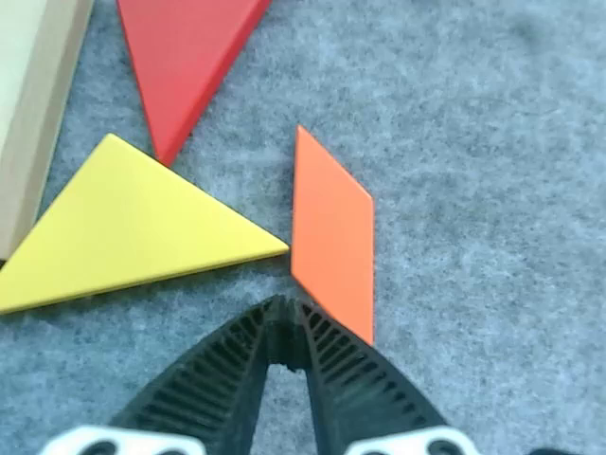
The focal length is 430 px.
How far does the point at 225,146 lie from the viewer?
0.469ft

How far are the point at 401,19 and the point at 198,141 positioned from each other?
8.5cm

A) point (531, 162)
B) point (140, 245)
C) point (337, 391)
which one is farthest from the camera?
point (531, 162)

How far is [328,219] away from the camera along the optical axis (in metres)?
0.132

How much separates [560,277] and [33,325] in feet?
0.550

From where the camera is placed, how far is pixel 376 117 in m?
0.147

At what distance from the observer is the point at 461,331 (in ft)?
0.454

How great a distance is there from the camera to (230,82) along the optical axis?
14.7cm

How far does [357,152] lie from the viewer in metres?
0.145

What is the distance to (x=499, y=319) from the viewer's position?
5.50 inches

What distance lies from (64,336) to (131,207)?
44mm

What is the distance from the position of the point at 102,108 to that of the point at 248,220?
6.4cm

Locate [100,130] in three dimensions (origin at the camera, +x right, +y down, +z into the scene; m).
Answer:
(-0.071, -0.032, 0.142)

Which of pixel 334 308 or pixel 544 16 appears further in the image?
pixel 544 16

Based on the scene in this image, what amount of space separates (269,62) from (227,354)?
0.329ft

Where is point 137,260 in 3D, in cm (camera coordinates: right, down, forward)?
(-5.2, 1.0, 12.6)

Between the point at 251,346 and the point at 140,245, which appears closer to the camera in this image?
the point at 251,346

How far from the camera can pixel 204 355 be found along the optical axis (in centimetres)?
9.7

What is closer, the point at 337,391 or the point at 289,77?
the point at 337,391

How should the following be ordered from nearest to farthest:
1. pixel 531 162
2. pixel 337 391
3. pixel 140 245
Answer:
pixel 337 391, pixel 140 245, pixel 531 162

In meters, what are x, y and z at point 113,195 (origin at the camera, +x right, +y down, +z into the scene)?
(-0.060, -0.010, 0.129)

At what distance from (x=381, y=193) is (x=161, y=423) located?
0.095 meters

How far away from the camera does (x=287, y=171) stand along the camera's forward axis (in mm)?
143
